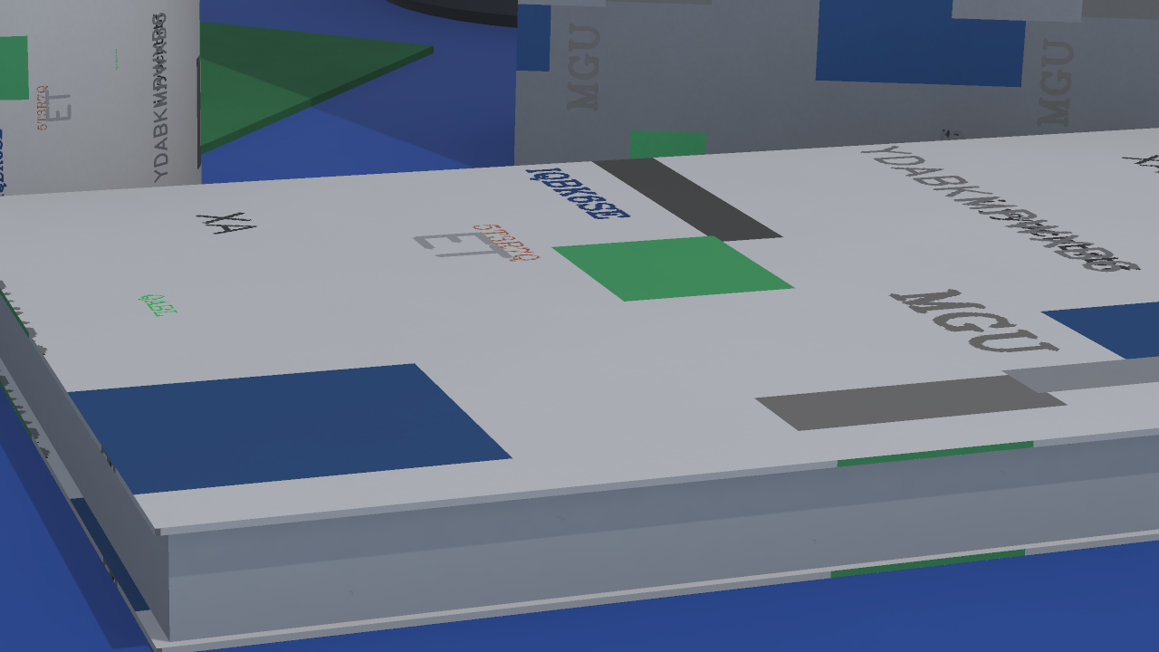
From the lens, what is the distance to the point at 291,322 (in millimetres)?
440

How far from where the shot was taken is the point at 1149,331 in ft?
1.473

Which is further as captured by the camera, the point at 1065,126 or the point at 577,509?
the point at 1065,126

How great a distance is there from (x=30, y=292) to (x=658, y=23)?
181 mm

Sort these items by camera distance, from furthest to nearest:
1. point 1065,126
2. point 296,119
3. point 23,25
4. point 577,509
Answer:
point 296,119
point 1065,126
point 23,25
point 577,509

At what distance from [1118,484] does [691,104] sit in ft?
0.681

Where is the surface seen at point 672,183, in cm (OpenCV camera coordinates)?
(1.7, -2.6, 53.2)

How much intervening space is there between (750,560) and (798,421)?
0.079 ft

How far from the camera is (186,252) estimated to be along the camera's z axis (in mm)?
477

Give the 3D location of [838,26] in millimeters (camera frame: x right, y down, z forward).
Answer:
(53, -61, 589)

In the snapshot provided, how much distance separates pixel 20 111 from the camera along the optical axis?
1.669ft

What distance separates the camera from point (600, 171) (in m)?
0.539

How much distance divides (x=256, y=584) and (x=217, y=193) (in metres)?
0.164

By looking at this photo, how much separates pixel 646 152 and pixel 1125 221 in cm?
11.9

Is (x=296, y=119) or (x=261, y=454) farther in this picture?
(x=296, y=119)

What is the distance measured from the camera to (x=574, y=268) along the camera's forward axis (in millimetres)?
474

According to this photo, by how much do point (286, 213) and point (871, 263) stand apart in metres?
0.102

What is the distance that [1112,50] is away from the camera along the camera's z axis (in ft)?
1.934

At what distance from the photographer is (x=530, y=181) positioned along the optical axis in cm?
53.0

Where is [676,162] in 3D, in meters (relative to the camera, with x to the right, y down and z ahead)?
(0.018, -0.031, 0.548)

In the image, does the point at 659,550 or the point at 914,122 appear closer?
the point at 659,550

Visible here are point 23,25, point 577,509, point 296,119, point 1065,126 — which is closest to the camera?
point 577,509

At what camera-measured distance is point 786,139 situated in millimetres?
596
